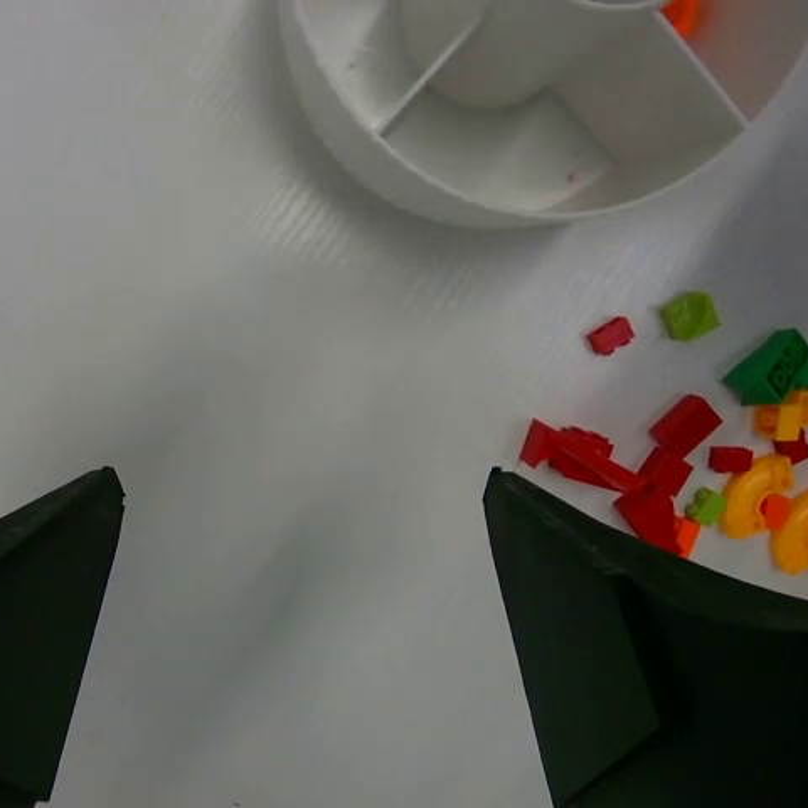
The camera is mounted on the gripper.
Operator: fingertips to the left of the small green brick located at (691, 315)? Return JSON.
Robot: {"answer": true}
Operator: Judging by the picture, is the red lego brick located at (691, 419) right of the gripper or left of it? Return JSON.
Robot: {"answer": "right"}
